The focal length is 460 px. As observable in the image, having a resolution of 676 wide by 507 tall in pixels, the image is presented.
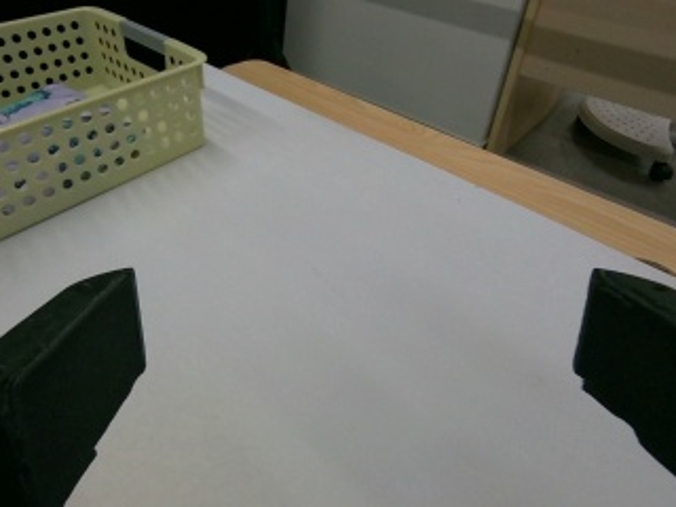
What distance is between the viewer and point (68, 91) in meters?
0.41

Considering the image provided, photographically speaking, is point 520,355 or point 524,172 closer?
point 520,355

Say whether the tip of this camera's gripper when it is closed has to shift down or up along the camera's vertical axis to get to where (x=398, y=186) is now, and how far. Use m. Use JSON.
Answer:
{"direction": "up", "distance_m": 0.063}

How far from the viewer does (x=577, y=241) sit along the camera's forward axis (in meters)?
0.35

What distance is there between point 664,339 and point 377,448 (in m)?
0.18

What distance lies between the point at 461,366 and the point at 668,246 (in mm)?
242

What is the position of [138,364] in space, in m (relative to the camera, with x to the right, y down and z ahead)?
(-0.039, 0.022, 0.088)

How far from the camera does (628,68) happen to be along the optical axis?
3.818ft

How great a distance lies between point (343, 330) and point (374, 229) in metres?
0.10

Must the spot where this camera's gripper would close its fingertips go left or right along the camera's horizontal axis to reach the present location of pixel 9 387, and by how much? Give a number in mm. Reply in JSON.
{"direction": "left", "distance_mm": 45}

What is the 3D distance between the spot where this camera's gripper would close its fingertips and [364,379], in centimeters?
15.9

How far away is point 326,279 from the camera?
313 millimetres

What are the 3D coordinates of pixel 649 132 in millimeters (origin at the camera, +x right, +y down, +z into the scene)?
(1003, -392, 1518)

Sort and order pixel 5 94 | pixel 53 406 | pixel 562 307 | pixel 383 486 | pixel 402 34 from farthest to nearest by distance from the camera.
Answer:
pixel 402 34 → pixel 5 94 → pixel 562 307 → pixel 383 486 → pixel 53 406

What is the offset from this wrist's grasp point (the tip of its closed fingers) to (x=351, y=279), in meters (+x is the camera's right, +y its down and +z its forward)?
(0.006, 0.012, 0.201)

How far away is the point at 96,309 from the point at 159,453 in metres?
0.18

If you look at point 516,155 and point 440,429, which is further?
point 516,155

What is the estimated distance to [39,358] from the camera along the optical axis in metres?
0.06

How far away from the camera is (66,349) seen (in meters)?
0.07

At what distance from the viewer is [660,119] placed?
1590mm

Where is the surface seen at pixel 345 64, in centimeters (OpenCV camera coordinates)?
(2.6, -69.3, 168.0)

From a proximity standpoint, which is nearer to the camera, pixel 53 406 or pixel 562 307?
pixel 53 406

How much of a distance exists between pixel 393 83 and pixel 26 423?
1673 millimetres

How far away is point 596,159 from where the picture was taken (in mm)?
1588

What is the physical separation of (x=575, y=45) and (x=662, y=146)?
51.0 cm

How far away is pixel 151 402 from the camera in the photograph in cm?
24.0

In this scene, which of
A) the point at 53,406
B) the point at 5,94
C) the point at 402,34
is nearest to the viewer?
the point at 53,406
